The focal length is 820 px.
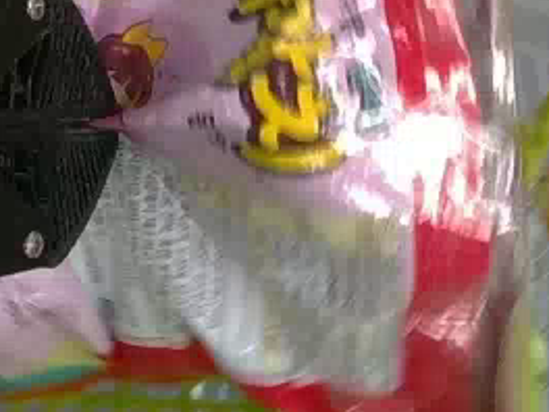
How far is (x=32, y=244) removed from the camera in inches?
6.07

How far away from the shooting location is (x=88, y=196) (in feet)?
0.56

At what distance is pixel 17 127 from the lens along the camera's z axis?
0.15 meters

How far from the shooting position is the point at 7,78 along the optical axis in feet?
0.49

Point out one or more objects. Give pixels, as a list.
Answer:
- crinkled pink-and-red film snack bag (340, 229)
